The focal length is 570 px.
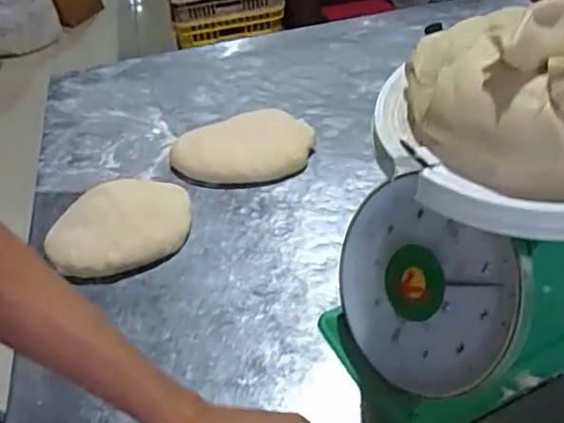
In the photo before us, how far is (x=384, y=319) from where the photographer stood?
1.820 feet

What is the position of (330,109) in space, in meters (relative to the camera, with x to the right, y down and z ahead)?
(0.074, -0.157, 0.890)

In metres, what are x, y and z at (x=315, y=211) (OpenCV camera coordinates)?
(0.043, 0.000, 0.749)

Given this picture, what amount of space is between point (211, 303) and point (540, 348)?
35.4 cm

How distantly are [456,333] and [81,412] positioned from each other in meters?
0.384

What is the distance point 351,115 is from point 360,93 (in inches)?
2.31

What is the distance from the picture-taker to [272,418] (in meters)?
0.425

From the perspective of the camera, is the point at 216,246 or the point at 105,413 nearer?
the point at 105,413

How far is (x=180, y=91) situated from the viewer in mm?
944

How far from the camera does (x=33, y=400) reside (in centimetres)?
59.0

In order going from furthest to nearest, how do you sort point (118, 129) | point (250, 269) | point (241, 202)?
point (118, 129)
point (241, 202)
point (250, 269)

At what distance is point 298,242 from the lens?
2.350 feet

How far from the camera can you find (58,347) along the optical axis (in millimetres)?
399

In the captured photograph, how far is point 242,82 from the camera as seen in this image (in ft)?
3.161

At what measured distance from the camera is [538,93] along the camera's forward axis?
0.360 meters

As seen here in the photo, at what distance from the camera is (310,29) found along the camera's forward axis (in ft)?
3.413

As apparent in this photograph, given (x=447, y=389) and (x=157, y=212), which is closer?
(x=447, y=389)

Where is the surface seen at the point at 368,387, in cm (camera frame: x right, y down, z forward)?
(8.6, 17.7, 56.9)

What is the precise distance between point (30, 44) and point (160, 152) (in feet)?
6.038

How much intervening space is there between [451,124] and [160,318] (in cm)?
41.3

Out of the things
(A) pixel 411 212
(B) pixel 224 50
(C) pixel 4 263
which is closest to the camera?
(C) pixel 4 263

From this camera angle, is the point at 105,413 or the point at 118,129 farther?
the point at 118,129

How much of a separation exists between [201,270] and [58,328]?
30.3 centimetres
